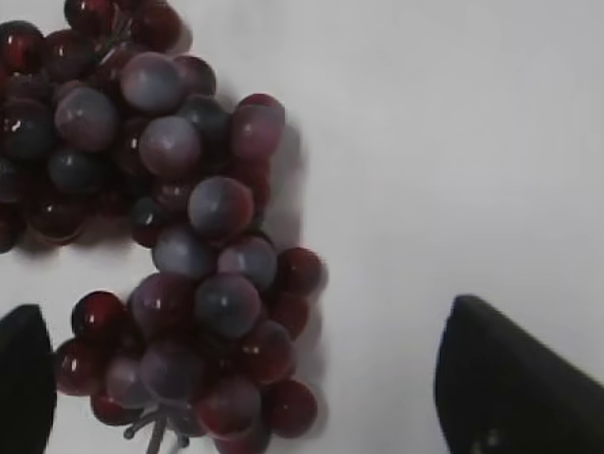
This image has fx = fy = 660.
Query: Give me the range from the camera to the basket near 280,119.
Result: basket not visible
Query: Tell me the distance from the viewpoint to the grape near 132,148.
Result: approx. 8.0 inches
